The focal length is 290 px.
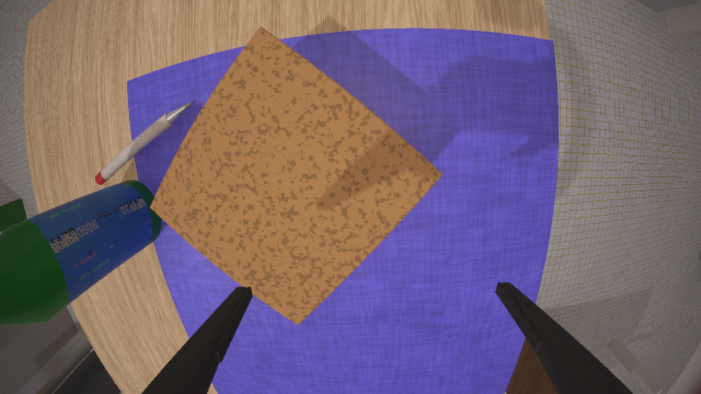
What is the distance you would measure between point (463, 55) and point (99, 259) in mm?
307

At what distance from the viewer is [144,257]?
0.801 feet

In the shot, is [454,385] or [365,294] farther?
[454,385]

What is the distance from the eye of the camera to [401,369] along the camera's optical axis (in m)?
0.269

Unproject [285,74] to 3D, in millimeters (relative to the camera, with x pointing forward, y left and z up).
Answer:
(138, 33, 63)

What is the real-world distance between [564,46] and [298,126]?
3.930ft

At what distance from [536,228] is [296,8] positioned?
0.271 meters

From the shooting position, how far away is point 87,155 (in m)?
0.217

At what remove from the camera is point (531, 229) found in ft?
0.734

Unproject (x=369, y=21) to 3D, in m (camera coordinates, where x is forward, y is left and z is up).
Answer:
(0.186, -0.014, 0.128)

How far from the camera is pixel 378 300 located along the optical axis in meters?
0.245

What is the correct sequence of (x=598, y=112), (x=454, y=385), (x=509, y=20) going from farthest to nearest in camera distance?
(x=598, y=112)
(x=454, y=385)
(x=509, y=20)

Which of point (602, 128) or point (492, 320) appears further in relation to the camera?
point (602, 128)

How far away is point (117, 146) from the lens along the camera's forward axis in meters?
0.214

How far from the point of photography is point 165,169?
0.219 meters

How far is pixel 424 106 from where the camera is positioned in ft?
0.660

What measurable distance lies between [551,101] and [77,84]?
18.25 inches
